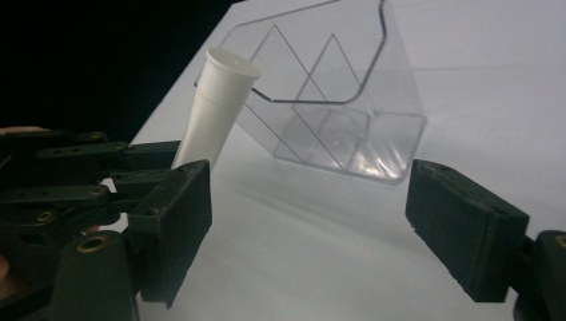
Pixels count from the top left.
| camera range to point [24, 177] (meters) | 0.157 |
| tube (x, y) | [216, 114] |
